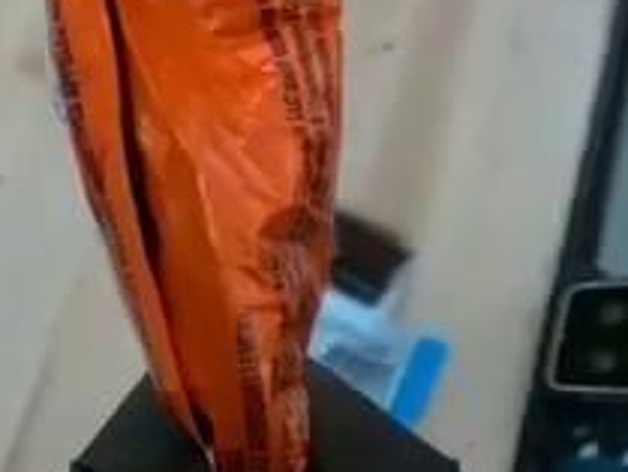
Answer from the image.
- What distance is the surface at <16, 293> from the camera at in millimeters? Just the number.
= 285
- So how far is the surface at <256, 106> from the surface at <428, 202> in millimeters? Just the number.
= 306
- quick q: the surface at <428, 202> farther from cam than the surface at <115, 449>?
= yes
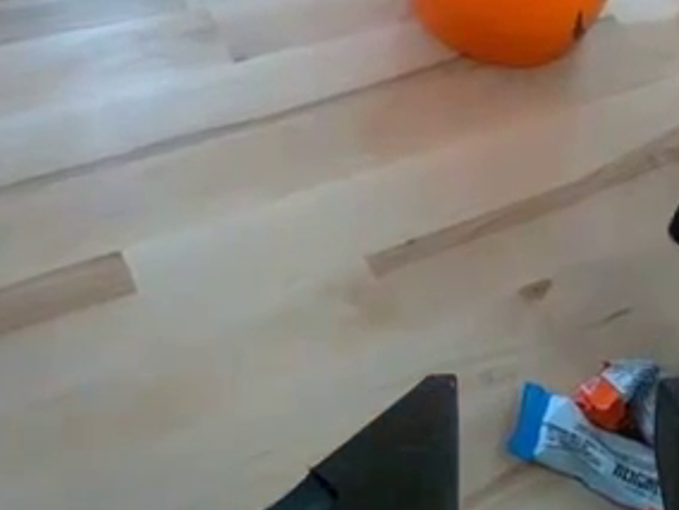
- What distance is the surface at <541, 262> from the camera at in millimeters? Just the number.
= 367
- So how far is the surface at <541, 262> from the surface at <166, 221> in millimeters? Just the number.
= 174
